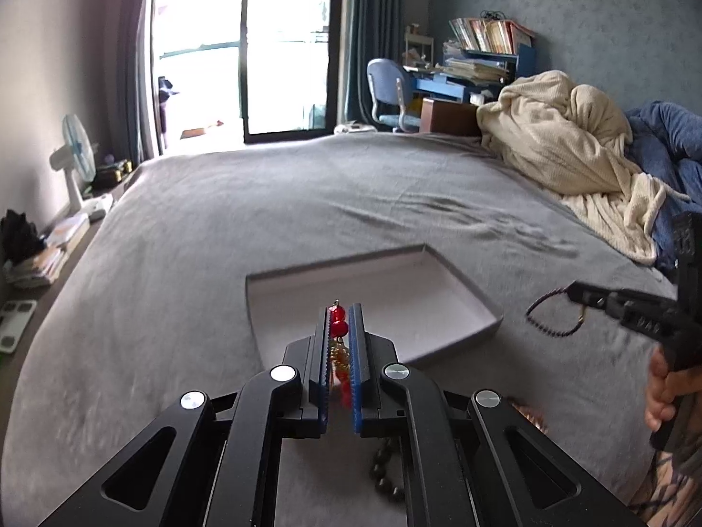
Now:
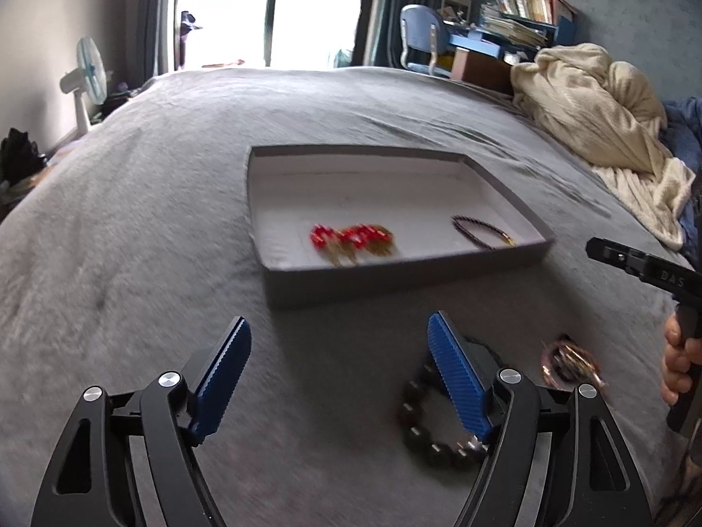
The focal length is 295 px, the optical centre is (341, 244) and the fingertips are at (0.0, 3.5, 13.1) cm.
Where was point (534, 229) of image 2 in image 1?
[486, 310]
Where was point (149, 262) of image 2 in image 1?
[187, 381]
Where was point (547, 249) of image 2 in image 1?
[498, 325]
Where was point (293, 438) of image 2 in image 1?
[306, 490]
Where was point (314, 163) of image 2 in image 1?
[298, 280]
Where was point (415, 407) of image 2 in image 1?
[381, 467]
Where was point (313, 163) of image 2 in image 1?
[297, 280]
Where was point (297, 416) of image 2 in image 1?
[307, 478]
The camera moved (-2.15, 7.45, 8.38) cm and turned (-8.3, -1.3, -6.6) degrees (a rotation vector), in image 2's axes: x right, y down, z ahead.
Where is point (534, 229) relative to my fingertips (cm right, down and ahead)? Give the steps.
Match in image 1: (486, 310)
Lens distortion: too large to triangulate
Depth ≈ 27.9 cm
Right of the camera ≈ 21.8 cm
Down from the camera ≈ -1.7 cm
Offset = (right, down, depth) - fingertips = (21.8, -1.7, 27.9) - (0.0, 3.5, 13.1) = (21.8, -5.2, 14.8) cm
Between the fingers? no
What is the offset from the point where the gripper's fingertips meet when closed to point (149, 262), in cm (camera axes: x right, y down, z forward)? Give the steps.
Match in image 1: (187, 381)
Lens distortion: too large to triangulate
Depth ≈ 19.5 cm
Right of the camera ≈ -15.0 cm
Down from the camera ≈ 1.4 cm
Offset = (right, down, depth) - fingertips = (-15.0, 1.4, 19.5) - (0.0, 3.5, 13.1) = (-15.0, -2.1, 6.4) cm
Between the fingers? no
